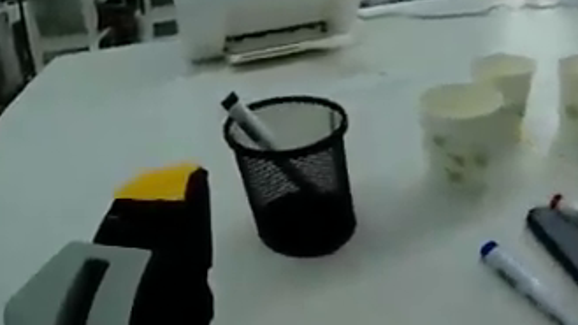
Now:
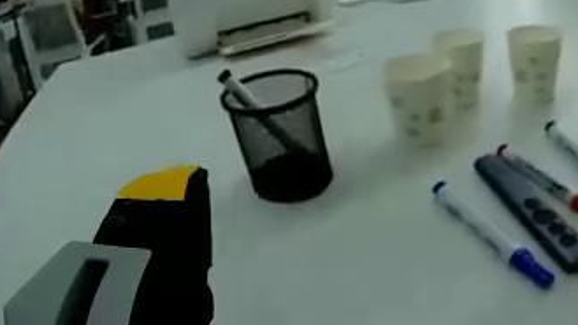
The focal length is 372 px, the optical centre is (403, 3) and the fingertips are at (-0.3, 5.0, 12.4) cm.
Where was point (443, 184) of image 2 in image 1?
[493, 245]
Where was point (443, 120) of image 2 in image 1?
[489, 162]
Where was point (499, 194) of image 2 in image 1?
[559, 257]
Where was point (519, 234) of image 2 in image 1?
out of view
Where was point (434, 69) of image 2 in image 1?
[486, 105]
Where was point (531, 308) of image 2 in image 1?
out of view
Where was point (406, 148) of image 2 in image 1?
[444, 194]
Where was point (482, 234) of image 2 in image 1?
[543, 308]
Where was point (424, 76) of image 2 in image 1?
[474, 113]
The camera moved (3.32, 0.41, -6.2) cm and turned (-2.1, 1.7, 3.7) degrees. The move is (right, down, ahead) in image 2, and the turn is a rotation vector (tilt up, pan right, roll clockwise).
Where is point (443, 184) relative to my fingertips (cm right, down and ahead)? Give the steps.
In image 1: (493, 245)
Lens distortion: too large to triangulate
Depth by eye ≈ 28.0 cm
Right of the camera ≈ 3.3 cm
Down from the camera ≈ 15.0 cm
From the fingertips = (right, down, depth) − fingertips = (3.3, 15.0, 28.0) − (-0.3, 5.0, 12.4) = (3.6, 10.0, 15.6) cm
Between the fingers? no
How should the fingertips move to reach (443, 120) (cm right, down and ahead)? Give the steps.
In image 1: (489, 162)
Lens distortion: too large to triangulate
Depth by eye ≈ 36.7 cm
Right of the camera ≈ 4.2 cm
Down from the camera ≈ 12.1 cm
From the fingertips = (right, down, depth) − fingertips = (4.2, 12.1, 36.7) − (-0.3, 5.0, 12.4) = (4.5, 7.1, 24.3) cm
Between the fingers? no
